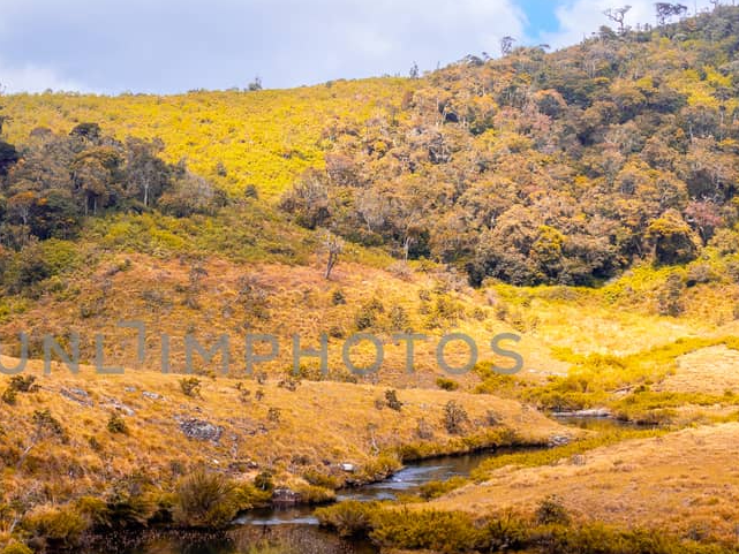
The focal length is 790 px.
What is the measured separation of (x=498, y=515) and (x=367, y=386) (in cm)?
2972

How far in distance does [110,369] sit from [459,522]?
29.0 meters

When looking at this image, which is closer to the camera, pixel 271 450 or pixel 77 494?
pixel 77 494

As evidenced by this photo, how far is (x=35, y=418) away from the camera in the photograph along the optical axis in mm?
36952

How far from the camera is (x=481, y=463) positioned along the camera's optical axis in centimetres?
4890

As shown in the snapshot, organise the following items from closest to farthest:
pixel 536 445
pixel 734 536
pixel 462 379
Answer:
pixel 734 536 → pixel 536 445 → pixel 462 379

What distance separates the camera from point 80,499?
3412 centimetres

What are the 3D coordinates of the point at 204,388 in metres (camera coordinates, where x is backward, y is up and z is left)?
(-51.99, -7.73, 11.35)

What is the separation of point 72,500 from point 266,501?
11.0 meters

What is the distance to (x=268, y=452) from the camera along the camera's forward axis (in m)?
47.1

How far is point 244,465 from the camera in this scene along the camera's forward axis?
147 feet

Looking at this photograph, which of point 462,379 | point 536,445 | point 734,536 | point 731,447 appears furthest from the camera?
point 462,379

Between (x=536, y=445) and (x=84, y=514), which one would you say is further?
(x=536, y=445)

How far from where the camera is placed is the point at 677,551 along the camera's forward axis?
1235 inches

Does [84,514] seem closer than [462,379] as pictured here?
Yes

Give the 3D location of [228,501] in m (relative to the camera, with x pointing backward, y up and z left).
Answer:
(-38.42, -11.49, 7.21)

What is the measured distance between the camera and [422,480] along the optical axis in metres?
46.9

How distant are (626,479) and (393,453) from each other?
17.8 meters

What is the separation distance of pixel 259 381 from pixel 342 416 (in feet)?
22.2

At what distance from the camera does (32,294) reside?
246 feet

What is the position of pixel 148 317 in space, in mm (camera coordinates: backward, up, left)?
(-73056, -4006, 21410)

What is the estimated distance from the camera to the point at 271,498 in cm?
4168

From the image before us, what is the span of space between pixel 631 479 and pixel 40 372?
3354cm
